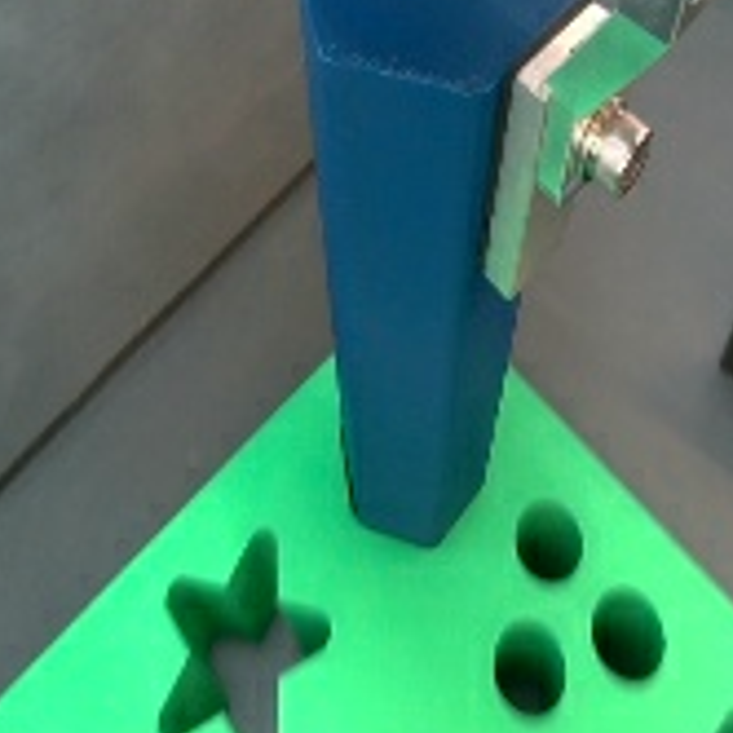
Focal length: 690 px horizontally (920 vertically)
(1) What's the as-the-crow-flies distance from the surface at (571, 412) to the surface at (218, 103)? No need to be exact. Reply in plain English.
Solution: Straight-line distance, the surface at (571, 412) to the surface at (218, 103): 21 centimeters.
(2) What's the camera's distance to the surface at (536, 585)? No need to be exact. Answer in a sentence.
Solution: Relative to the camera, the surface at (536, 585) sits at a depth of 22 centimeters.
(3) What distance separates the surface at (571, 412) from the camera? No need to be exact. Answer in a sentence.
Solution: The distance from the camera to the surface at (571, 412) is 30 centimeters.
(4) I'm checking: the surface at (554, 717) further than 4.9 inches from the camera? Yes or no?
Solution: yes
